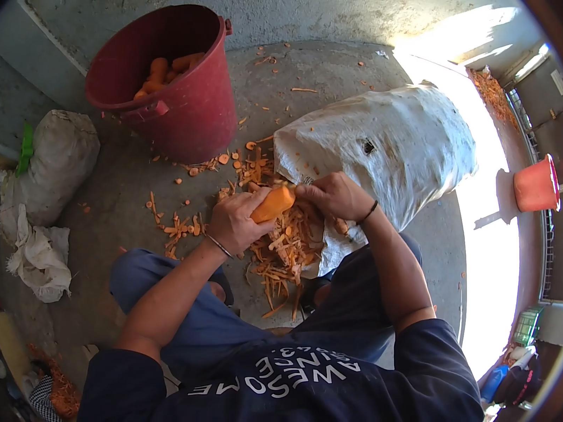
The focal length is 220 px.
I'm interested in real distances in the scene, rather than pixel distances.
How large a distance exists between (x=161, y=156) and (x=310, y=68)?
862 mm

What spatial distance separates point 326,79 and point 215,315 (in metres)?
1.103

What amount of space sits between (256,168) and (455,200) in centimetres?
110.0

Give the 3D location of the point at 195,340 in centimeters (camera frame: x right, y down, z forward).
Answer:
(-16.5, 26.1, 35.0)

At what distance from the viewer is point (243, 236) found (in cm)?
35.4

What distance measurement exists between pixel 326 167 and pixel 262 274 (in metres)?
0.461

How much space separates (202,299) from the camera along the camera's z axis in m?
0.430

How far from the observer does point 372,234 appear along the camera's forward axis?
34.7cm

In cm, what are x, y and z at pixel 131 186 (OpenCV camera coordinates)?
(-66.9, -11.6, 80.1)

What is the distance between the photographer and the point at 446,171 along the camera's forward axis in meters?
0.592

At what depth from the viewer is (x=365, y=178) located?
663 mm

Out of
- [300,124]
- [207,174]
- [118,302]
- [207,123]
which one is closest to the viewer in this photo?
[118,302]

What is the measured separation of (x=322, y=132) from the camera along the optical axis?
69.4cm

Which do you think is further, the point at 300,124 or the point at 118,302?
the point at 300,124

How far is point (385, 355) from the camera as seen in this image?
37.1 cm

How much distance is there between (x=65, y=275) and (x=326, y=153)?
1198 mm

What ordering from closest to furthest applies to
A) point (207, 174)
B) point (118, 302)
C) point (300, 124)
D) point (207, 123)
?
1. point (118, 302)
2. point (207, 123)
3. point (300, 124)
4. point (207, 174)

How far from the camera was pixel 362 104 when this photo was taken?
0.660 meters

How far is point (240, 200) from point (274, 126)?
0.620 meters

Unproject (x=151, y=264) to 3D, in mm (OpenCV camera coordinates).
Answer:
(-237, 99, 337)

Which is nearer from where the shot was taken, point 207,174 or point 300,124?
point 300,124

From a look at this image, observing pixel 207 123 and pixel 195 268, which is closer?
pixel 195 268

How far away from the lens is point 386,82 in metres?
1.002
